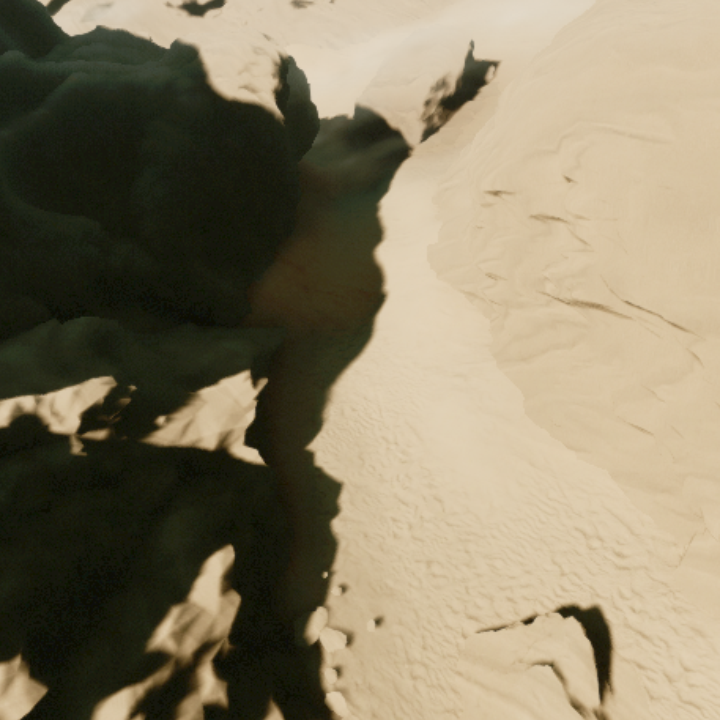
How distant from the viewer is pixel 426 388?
68.4ft

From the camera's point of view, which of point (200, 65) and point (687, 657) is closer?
point (687, 657)

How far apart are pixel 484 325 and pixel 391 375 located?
4.51 metres

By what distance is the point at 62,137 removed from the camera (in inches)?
1033

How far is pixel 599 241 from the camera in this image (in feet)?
46.3

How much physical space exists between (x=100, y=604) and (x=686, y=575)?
14.4 meters

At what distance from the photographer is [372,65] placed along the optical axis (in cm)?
4782

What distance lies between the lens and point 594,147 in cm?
1276

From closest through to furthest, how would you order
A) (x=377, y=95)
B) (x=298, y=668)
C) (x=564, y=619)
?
(x=564, y=619) → (x=298, y=668) → (x=377, y=95)

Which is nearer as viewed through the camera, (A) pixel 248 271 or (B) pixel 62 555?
(B) pixel 62 555

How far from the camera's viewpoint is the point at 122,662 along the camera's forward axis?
37.9 ft

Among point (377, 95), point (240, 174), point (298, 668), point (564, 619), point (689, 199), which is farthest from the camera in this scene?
point (377, 95)

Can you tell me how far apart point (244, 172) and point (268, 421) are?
1397 centimetres

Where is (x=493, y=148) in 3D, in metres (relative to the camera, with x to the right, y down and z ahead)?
(4.50, -7.13, 16.27)

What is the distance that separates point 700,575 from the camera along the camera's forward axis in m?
13.0

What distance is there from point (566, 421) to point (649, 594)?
16.6 feet

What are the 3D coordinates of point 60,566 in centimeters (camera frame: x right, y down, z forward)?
(-680, 462, 1202)

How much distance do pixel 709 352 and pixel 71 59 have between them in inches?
1638

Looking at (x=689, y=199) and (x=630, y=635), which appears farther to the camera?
(x=630, y=635)

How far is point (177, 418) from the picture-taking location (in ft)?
56.9

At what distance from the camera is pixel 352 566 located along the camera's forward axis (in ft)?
53.5

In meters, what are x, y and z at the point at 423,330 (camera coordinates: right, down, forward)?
(2.84, -1.44, 22.61)

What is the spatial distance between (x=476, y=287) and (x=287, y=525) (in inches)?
459
